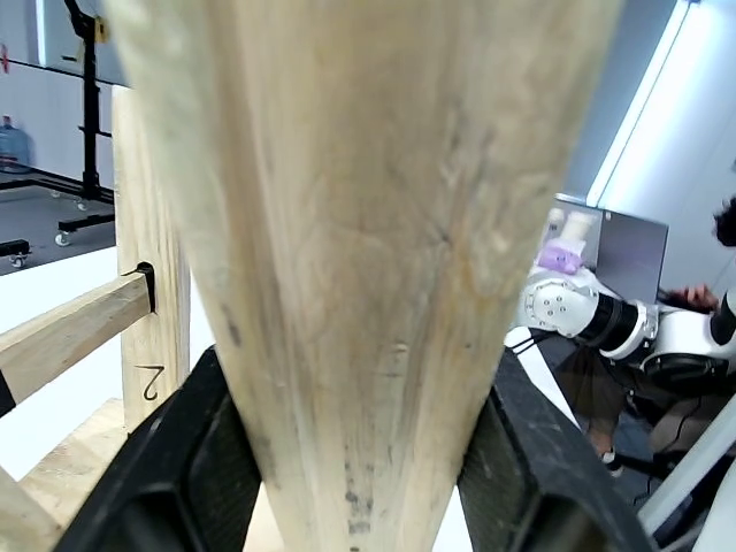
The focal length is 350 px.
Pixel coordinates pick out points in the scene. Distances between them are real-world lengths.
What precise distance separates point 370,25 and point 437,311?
3.5cm

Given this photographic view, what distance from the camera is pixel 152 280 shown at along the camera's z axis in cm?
19.5

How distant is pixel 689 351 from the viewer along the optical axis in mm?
339

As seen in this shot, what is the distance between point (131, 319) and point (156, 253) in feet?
0.122

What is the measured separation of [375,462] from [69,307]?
0.531 ft

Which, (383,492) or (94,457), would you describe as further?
(94,457)

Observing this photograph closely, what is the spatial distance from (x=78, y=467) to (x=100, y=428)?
0.099 ft

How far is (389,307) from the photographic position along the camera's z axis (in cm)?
5.1

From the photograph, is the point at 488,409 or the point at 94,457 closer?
the point at 488,409

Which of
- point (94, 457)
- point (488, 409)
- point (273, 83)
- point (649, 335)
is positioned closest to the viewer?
point (273, 83)

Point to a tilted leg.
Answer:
(368, 288)

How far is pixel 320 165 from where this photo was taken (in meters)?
0.040

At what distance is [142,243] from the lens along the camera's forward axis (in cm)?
18.7

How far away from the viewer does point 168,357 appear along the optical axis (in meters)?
0.218

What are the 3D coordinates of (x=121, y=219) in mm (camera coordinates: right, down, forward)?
(-129, -43, 183)

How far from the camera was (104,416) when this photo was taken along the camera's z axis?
0.833 ft

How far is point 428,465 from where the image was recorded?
0.219 feet

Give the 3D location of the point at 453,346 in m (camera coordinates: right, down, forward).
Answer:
(0.013, 0.007, 0.055)
